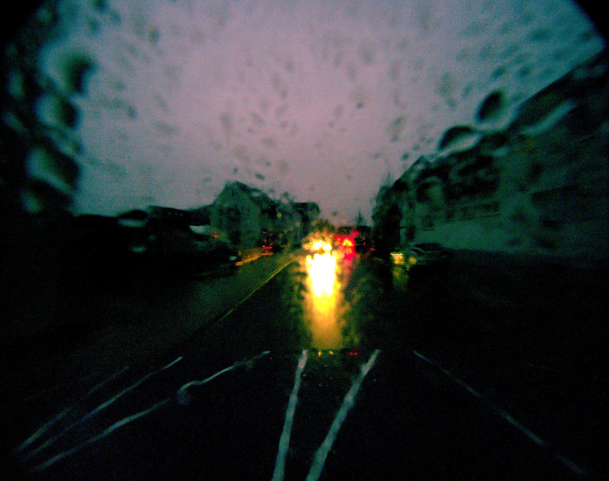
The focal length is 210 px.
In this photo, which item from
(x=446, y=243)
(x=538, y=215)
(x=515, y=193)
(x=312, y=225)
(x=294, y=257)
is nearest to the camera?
(x=538, y=215)

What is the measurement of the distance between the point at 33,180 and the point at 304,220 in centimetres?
5541

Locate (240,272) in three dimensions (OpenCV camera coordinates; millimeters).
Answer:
(-3442, 1567, 11239)

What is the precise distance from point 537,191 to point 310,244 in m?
49.6

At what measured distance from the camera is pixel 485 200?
11.9m

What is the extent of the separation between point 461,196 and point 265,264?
13.8 metres

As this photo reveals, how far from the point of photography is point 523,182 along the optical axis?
9699 millimetres

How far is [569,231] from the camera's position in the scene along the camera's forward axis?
798 centimetres

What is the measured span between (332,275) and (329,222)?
65.4 meters

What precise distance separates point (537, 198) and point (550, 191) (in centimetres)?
61

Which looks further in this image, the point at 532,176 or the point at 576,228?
the point at 532,176

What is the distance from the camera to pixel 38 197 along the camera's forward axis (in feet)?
8.82

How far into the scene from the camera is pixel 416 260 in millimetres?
10119

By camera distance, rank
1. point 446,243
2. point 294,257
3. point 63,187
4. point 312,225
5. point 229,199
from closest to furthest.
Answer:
point 63,187, point 446,243, point 294,257, point 229,199, point 312,225

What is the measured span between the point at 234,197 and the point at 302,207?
24.3 meters

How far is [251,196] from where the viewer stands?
3883 cm

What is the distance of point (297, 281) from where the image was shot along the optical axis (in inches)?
360

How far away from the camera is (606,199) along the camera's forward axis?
695 centimetres

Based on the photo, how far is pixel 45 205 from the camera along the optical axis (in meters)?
2.76

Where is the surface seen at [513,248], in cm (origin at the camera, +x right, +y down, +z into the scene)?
(999, 27, 1028)

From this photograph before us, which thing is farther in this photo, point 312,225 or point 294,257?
point 312,225

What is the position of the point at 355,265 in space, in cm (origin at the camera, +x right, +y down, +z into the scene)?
(331, 147, 1420)

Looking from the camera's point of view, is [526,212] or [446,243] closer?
[526,212]
